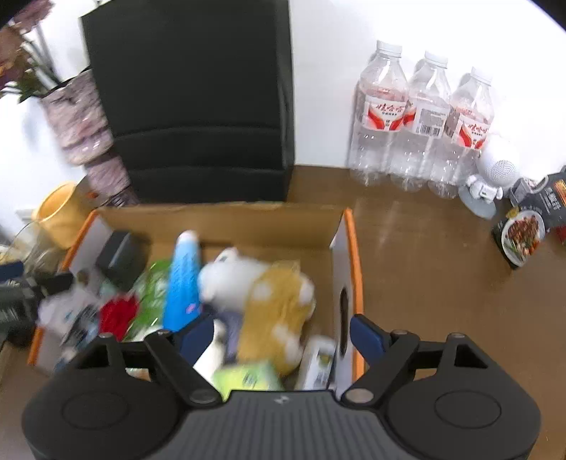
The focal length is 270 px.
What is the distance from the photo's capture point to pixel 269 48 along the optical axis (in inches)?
8.32

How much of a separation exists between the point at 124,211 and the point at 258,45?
0.250 meters

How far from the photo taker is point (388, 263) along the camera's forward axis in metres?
0.307

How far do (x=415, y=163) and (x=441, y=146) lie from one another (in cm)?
5.5

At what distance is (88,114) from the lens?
0.298 meters

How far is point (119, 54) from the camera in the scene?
0.217 meters

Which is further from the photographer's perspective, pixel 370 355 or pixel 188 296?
pixel 188 296

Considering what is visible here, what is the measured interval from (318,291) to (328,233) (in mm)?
66

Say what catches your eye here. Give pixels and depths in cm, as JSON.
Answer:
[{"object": "blue tube", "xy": [182, 279], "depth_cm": 25.7}, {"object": "black box", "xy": [120, 255], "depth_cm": 26.0}, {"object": "black case", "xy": [189, 102], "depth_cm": 26.9}]

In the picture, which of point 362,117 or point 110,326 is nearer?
point 110,326

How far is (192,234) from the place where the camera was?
0.313 m

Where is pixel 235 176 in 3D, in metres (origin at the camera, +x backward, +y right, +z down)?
(-0.348, -0.064, -0.073)

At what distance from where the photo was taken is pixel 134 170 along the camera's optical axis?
35.8cm

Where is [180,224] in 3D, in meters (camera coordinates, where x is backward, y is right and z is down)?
(-0.307, -0.125, -0.009)

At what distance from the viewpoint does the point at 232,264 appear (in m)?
0.251

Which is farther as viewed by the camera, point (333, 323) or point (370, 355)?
point (333, 323)

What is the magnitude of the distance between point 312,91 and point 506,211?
401mm

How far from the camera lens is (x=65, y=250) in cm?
34.1
